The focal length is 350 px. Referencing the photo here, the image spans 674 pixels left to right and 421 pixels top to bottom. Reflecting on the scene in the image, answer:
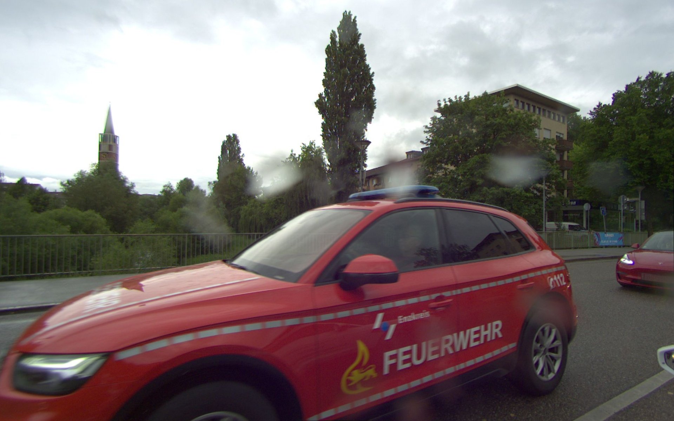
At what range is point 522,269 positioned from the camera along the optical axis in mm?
2892

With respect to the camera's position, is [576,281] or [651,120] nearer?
[576,281]

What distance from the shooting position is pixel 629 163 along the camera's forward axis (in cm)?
3159

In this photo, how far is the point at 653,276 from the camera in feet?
25.2

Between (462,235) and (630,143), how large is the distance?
38.3 metres

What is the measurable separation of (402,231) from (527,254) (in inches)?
54.2

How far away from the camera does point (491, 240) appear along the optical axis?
2.89m

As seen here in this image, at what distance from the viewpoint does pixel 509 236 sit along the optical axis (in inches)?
113

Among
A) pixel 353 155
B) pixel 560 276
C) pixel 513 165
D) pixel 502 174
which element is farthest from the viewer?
pixel 353 155

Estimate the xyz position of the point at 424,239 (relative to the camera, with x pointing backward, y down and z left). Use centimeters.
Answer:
(-257, 19, -63)

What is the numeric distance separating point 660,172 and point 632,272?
31.9m

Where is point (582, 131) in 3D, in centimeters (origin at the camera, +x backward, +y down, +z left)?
(-3440, -786, -2418)

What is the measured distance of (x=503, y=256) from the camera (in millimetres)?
2815

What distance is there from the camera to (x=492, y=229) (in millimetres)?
2878

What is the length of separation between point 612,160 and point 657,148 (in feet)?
10.4

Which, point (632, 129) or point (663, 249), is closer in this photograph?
point (663, 249)

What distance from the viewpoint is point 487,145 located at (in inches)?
1397

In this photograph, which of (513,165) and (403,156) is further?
(403,156)

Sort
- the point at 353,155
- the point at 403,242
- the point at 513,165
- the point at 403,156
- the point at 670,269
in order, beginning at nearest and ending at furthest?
the point at 403,242
the point at 670,269
the point at 513,165
the point at 353,155
the point at 403,156

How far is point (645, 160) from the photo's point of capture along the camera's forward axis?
35.6 metres

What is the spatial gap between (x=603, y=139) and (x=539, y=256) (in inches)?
1583

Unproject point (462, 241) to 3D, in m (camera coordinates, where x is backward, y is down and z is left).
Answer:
(-2.87, 0.23, -1.02)

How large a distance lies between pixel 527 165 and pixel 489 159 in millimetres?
2954
